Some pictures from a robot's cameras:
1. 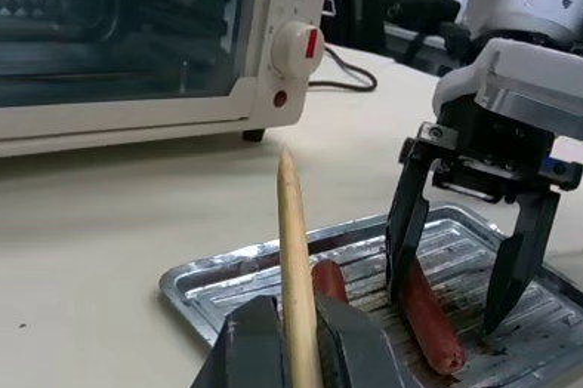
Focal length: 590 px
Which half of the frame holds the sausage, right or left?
right
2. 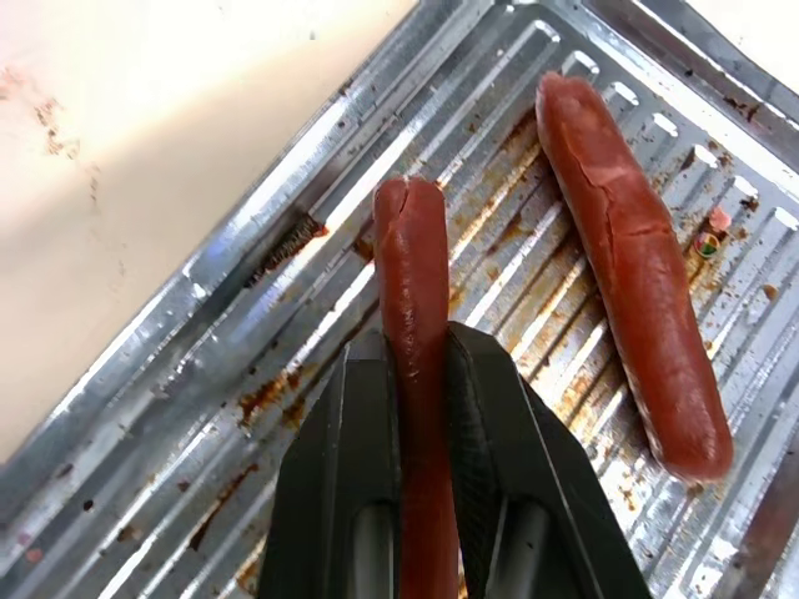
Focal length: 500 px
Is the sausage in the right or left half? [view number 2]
right
